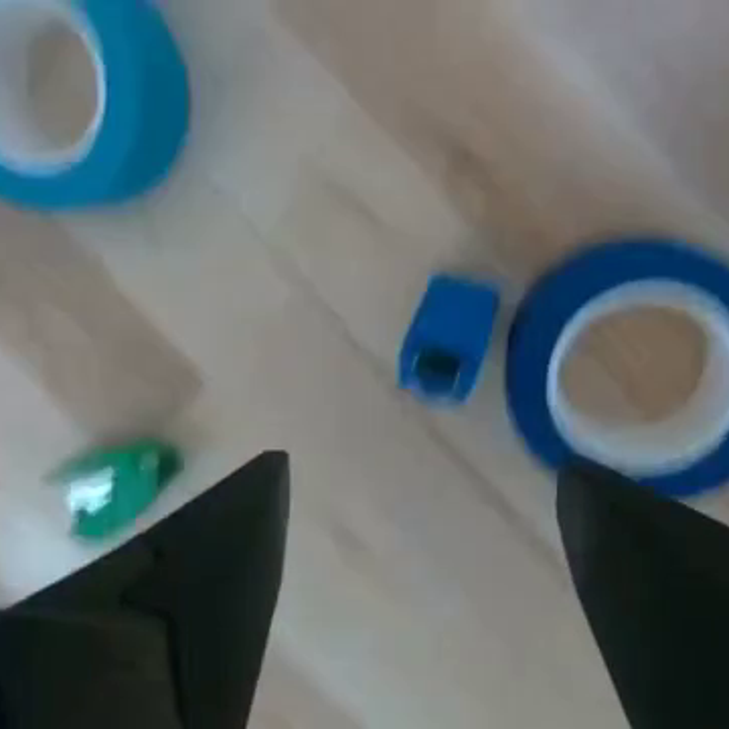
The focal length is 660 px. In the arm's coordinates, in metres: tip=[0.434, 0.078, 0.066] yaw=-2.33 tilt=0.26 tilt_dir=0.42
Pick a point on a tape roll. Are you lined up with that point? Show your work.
Tape roll: at (683, 454)
Going straight down, the gripper lands at: (455, 408)
Gap right in the image ~ 0.051 m
Gap up in the image ~ -0.010 m
Image right, in the arm's axes = (cos(yaw), sin(yaw)) = (cos(-2.33), sin(-2.33)) = (-0.688, -0.725)
Image up, in the arm's axes = (-sin(yaw), cos(yaw)) = (0.725, -0.688)
Move = gap right * image right + gap up * image up = 0.051 * (-0.688, -0.725) + (-0.010) * (0.725, -0.688) = (-0.042, -0.030) m
New position = tip + move = (0.434, 0.078) + (-0.042, -0.030) = (0.392, 0.048) m
Length of the move = sqrt((-0.042)**2 + (-0.030)**2) = 0.052 m
Lined up (within 0.02 m)? 0.052 >= 0.02, so no
